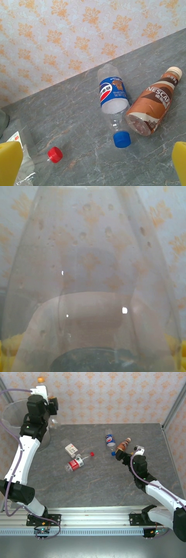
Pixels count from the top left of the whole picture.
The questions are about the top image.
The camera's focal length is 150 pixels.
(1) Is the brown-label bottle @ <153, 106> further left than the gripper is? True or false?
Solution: false
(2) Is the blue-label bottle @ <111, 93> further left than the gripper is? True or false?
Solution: false
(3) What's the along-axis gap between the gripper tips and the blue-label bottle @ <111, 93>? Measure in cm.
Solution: 23.3 cm
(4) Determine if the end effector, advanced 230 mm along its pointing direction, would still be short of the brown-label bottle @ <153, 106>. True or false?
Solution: false
